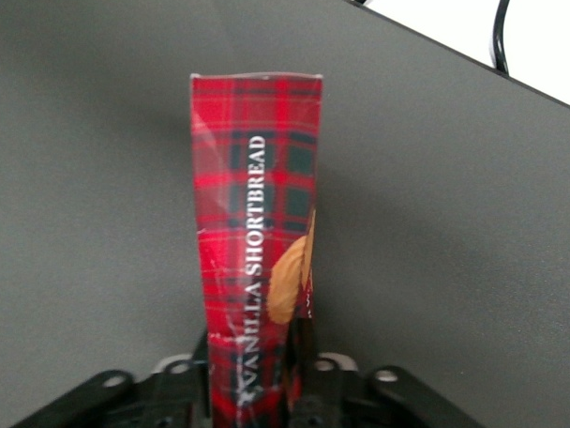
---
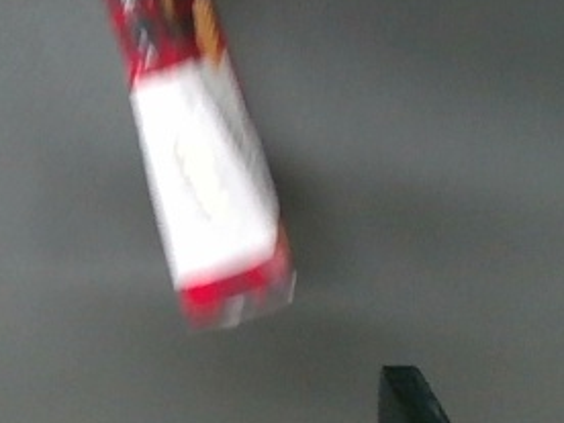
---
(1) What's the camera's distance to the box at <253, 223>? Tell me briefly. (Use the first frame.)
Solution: Maybe 0.096 m.
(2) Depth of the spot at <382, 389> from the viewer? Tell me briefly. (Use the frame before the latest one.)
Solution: 0.103 m, roughly.
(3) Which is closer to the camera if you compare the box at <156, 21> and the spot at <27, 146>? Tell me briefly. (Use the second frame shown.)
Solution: The box at <156, 21> is nearer the lens.
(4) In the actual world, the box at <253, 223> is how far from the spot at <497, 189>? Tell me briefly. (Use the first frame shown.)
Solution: Roughly 0.184 m in a straight line.
